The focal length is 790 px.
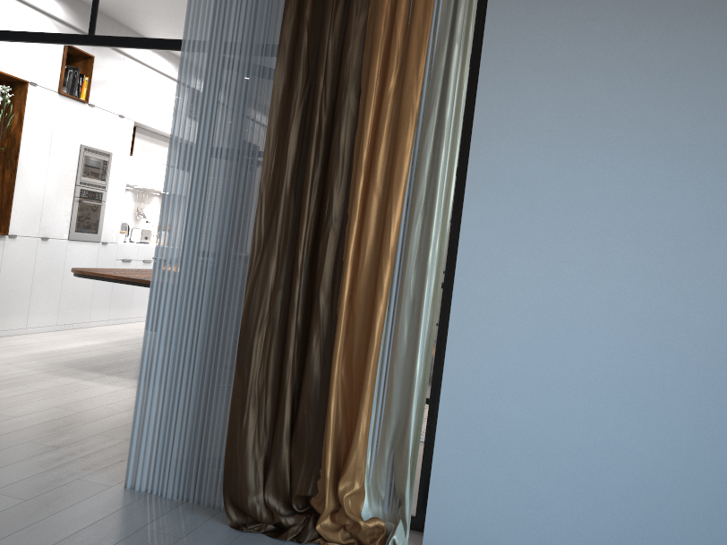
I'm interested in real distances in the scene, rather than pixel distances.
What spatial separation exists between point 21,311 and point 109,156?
2046 mm

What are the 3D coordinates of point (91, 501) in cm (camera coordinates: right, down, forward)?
(-116, 98, 342)

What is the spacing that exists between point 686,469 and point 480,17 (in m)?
2.08

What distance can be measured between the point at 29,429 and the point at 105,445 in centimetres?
48

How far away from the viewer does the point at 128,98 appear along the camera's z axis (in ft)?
29.1

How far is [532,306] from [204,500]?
1.68 meters

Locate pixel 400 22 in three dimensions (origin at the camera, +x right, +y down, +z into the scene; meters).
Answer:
(0.16, -1.06, 3.33)

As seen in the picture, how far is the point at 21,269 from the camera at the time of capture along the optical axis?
7.49 metres

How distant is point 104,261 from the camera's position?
29.1 feet

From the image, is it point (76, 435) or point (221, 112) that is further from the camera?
point (76, 435)

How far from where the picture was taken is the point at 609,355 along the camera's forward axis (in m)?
3.22

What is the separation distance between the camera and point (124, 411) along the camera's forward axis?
5.11 m

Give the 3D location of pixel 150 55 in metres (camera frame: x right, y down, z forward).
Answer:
(-2.49, -2.54, 9.11)

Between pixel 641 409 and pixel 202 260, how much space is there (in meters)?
1.96

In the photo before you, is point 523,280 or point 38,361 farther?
point 38,361

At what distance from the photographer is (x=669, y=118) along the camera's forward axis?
317 centimetres

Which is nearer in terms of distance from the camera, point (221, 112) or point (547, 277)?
point (547, 277)

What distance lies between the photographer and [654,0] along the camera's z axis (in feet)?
10.4

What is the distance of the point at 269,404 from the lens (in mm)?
3392

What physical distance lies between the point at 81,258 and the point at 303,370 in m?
5.74

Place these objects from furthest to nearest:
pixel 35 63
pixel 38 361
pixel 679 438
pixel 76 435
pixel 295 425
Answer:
pixel 35 63 > pixel 38 361 > pixel 76 435 > pixel 295 425 > pixel 679 438

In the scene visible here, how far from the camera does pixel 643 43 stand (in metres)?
3.19

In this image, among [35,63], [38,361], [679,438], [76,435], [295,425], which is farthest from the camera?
[35,63]
